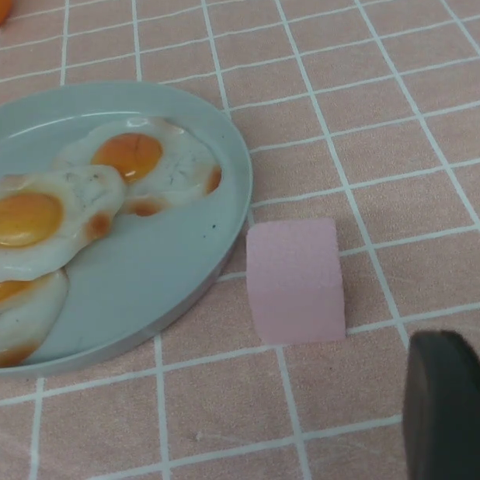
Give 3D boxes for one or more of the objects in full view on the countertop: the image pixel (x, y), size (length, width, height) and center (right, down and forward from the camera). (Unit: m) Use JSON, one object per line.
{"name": "pink block", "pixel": [294, 283], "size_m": [0.033, 0.029, 0.040], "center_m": [0.022, 0.018, 0.270]}

